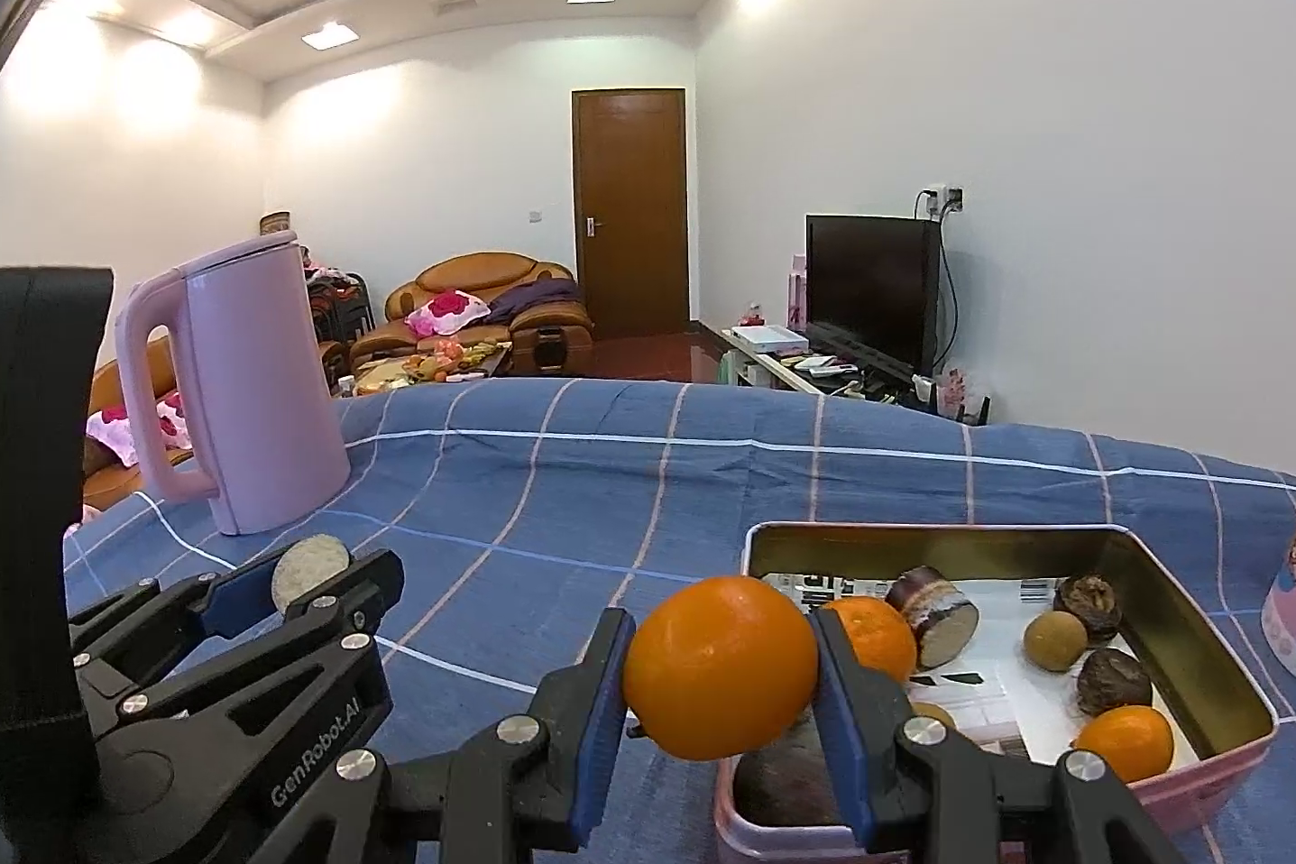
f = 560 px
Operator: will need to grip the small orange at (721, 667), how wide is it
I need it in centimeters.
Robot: 3.7 cm.
